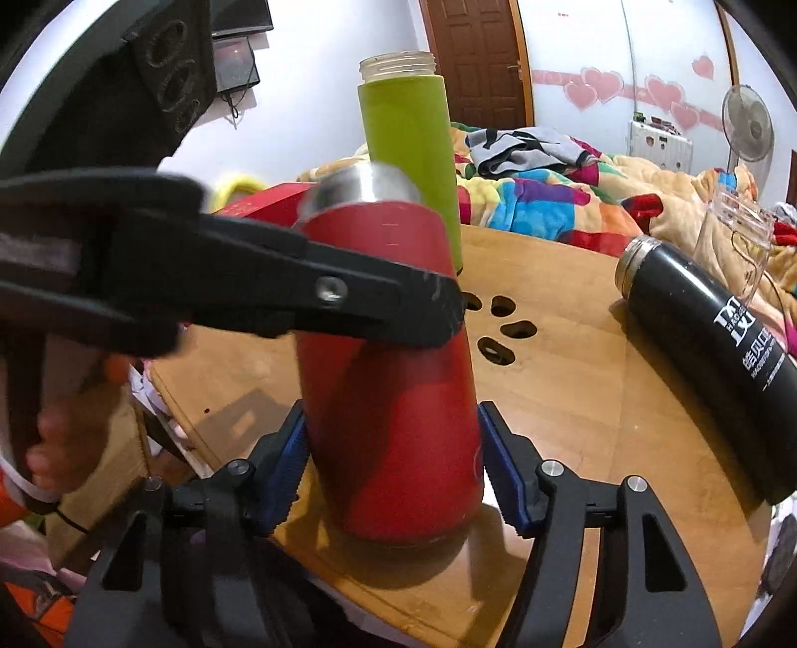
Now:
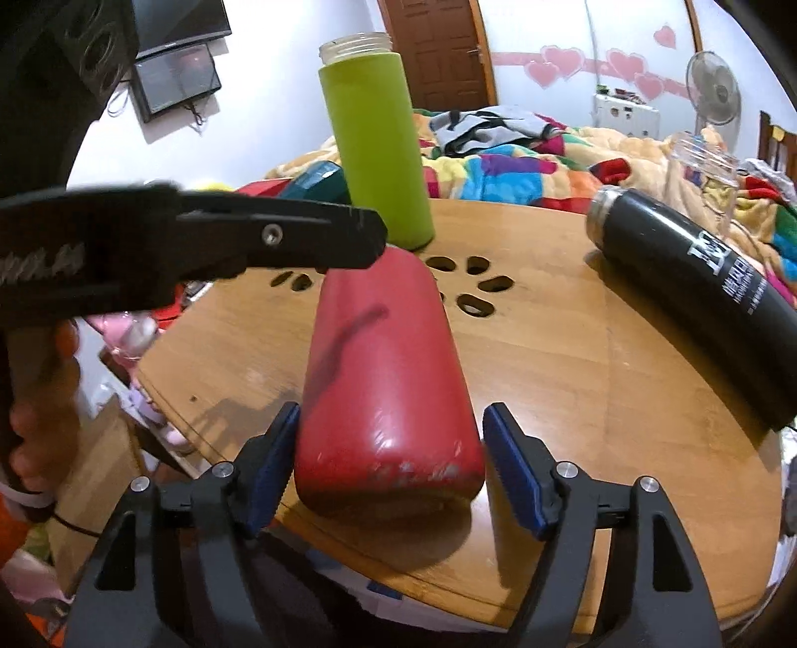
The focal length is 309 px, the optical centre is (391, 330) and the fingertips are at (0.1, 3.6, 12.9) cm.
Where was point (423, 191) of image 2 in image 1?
[454, 221]
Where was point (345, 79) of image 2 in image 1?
[384, 98]
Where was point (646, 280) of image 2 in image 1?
[668, 341]
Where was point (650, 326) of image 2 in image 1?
[666, 388]
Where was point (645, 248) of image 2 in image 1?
[672, 309]
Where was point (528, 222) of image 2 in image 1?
[556, 261]
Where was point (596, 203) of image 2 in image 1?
[628, 253]
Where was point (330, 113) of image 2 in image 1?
[366, 130]
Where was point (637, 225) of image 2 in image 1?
[667, 284]
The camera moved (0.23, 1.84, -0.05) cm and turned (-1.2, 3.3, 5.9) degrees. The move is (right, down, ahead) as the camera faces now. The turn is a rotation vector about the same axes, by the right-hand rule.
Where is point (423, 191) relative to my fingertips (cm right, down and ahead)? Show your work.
In image 1: (454, 221)
Lens distortion: too large to triangulate
Estimated depth ≈ 22.9 cm
Right of the camera ≈ 2.6 cm
Down from the camera ≈ -11.2 cm
Offset = (right, down, depth) − fingertips = (2.6, -11.2, 22.9) − (0.1, 3.6, 12.9) = (2.5, -14.8, 10.0) cm
Would the fingertips close on that exact spot? no
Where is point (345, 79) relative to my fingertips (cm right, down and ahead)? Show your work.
In image 1: (384, 98)
Lens distortion: too large to triangulate
Estimated depth ≈ 15.5 cm
Right of the camera ≈ -3.1 cm
Down from the camera ≈ -17.0 cm
Offset = (right, down, depth) − fingertips = (-3.1, -17.0, 15.5) − (0.1, 3.6, 12.9) = (-3.2, -20.6, 2.6) cm
Would the fingertips close on that exact spot? no
